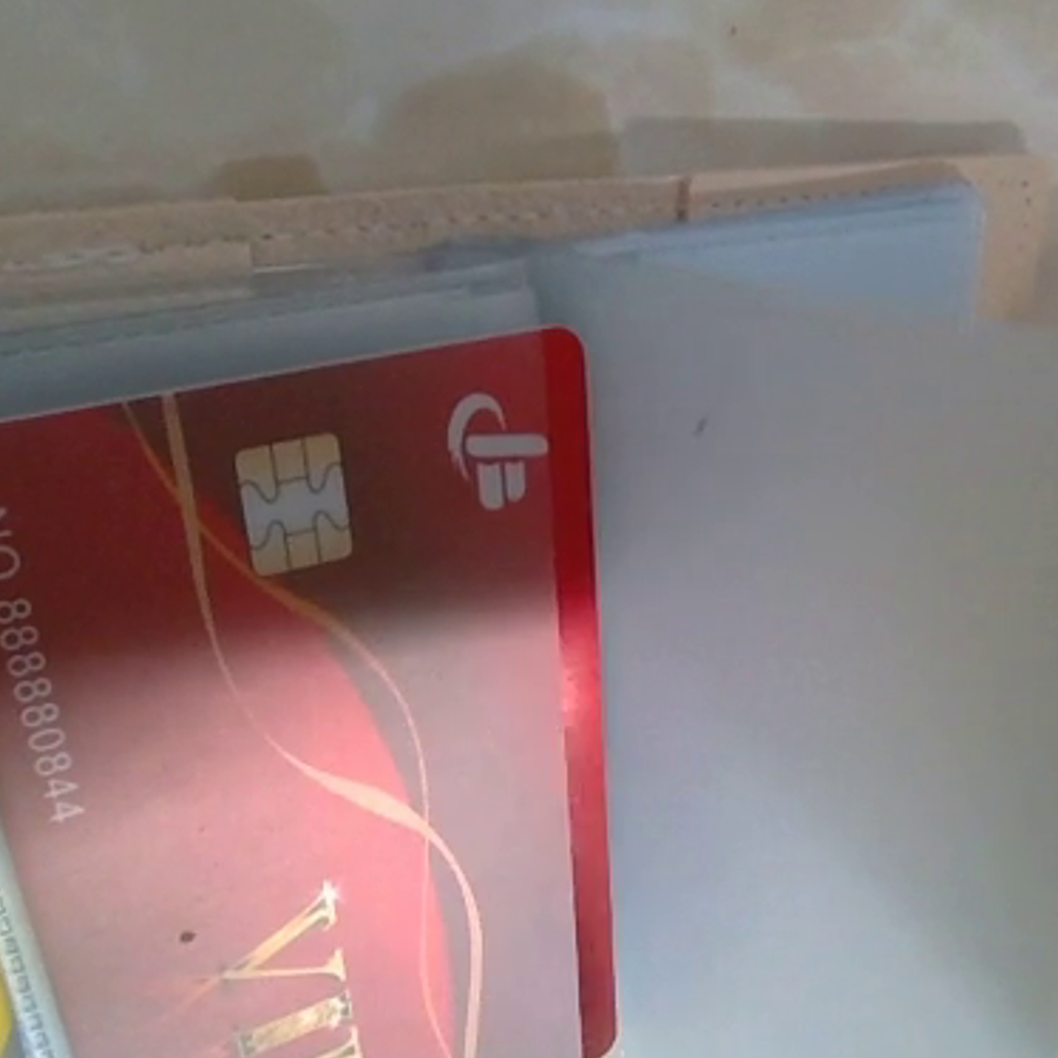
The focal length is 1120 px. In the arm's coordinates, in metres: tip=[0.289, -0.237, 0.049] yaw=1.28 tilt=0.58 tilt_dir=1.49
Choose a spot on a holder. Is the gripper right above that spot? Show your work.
Holder: pixel (97, 239)
Going straight down, the gripper lands at: (463, 827)
Gap right in the image ≈ -0.024 m
Gap up in the image ≈ 0.055 m
Image right, in the arm's axes = (cos(yaw), sin(yaw)) = (cos(1.28), sin(1.28)) = (0.287, 0.958)
Image up, in the arm's axes = (-sin(yaw), cos(yaw)) = (-0.958, 0.287)
Move = gap right · image right + gap up · image up = -0.024 · (0.287, 0.958) + 0.055 · (-0.958, 0.287) = (-0.060, -0.007) m
Target = tip + move = (0.289, -0.237) + (-0.060, -0.007) = (0.229, -0.244) m
Distance to move = √((-0.060)² + (-0.007)²) = 0.060 m
Lined up (within 0.02 m)? 0.060 ≥ 0.02, so no
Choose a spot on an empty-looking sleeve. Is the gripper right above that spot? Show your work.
Empty-looking sleeve: pixel (894, 693)
Going straight down, the gripper lands at: (463, 827)
Gap right in the image ≈ 0.024 m
Gap up in the image ≈ 0.021 m
Image right, in the arm's axes = (cos(yaw), sin(yaw)) = (cos(1.28), sin(1.28)) = (0.287, 0.958)
Image up, in the arm's axes = (-sin(yaw), cos(yaw)) = (-0.958, 0.287)
Move = gap right · image right + gap up · image up = 0.024 · (0.287, 0.958) + 0.021 · (-0.958, 0.287) = (-0.013, 0.029) m
Target = tip + move = (0.289, -0.237) + (-0.013, 0.029) = (0.276, -0.208) m
Distance to move = √((-0.013)² + 0.029²) = 0.032 m
Lined up (within 0.02 m)? 0.032 ≥ 0.02, so no
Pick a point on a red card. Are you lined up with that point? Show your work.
Red card: pixel (279, 753)
Going straight down, the gripper lands at: (463, 827)
Gap right in the image ≈ -0.018 m
Gap up in the image ≈ 0.014 m
Image right, in the arm's axes = (cos(yaw), sin(yaw)) = (cos(1.28), sin(1.28)) = (0.287, 0.958)
Image up, in the arm's axes = (-sin(yaw), cos(yaw)) = (-0.958, 0.287)
Move = gap right · image right + gap up · image up = -0.018 · (0.287, 0.958) + 0.014 · (-0.958, 0.287) = (-0.019, -0.013) m
Target = tip + move = (0.289, -0.237) + (-0.019, -0.013) = (0.270, -0.250) m
Distance to move = √((-0.019)² + (-0.013)²) = 0.023 m
Lined up (within 0.02 m)? 0.023 ≥ 0.02, so no
